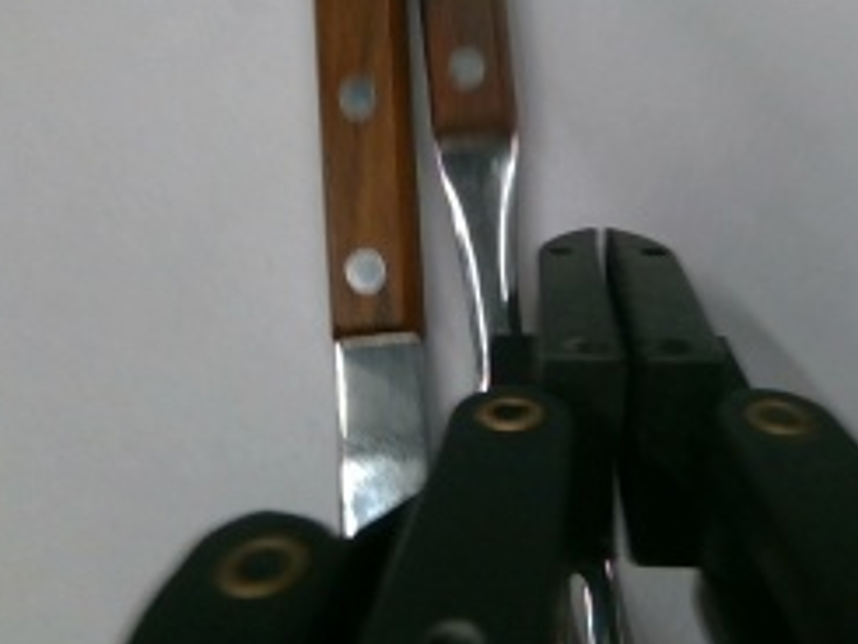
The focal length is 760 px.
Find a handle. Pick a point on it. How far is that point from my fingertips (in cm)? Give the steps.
Where the fingertips would meet: pixel (581, 278), depth ≈ 11.2 cm
Handle: pixel (376, 267), depth ≈ 11.4 cm
Ahead = object depth − fingertip depth = 11.4 − 11.2 = 0.2 cm
Right of the fingertips ≈ -3.0 cm
Down from the fingertips ≈ -0.2 cm
Straight-line distance = √(ahead² + right² + down²) = √(0.2² + (-3.0)² + (-0.2)²) = 3.0 cm
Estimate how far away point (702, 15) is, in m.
0.13
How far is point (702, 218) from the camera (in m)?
0.12
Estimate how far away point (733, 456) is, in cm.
6.4
